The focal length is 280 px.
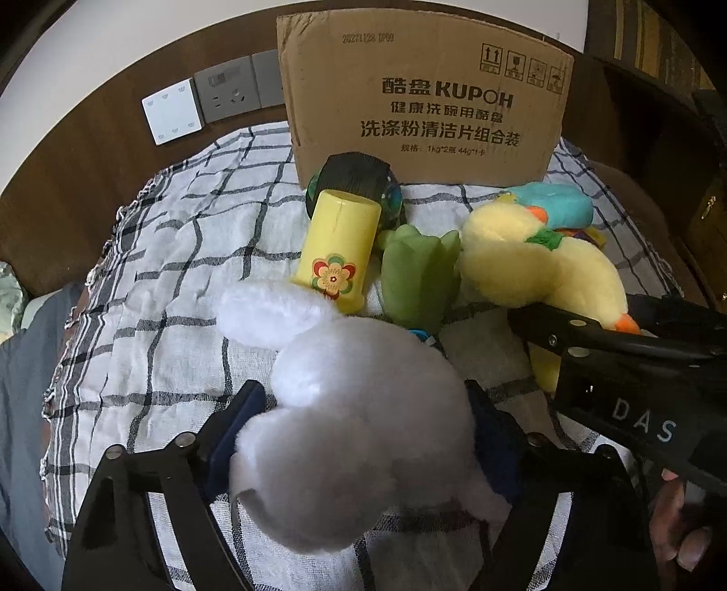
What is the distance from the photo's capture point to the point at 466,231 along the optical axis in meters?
0.138

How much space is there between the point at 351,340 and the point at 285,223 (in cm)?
13.1

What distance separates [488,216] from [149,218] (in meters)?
0.322

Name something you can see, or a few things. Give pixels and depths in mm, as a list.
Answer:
- flower [333, 279]: 129 mm
- green plush [418, 277]: 112 mm
- white plush toy [354, 418]: 71 mm
- black ball-like toy [358, 175]: 142 mm

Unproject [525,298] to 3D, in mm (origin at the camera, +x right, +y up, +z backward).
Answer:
(71, 4, -105)

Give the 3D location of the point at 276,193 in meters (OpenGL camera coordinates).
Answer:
(-0.069, 0.096, -0.212)

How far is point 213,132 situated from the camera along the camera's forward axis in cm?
30.3

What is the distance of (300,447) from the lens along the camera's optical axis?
0.200 ft

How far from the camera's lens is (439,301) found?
0.127 metres

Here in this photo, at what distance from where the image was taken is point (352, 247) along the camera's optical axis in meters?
0.125

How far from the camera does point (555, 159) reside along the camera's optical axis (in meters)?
0.262

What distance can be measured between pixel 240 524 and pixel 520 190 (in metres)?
0.278

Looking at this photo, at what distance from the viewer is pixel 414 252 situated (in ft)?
0.372

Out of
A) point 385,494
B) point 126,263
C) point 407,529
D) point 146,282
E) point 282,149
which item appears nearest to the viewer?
point 385,494

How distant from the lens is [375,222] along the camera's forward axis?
0.128 m

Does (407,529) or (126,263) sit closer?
(407,529)

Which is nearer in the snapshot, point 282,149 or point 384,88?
point 384,88

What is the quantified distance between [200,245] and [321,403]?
176mm
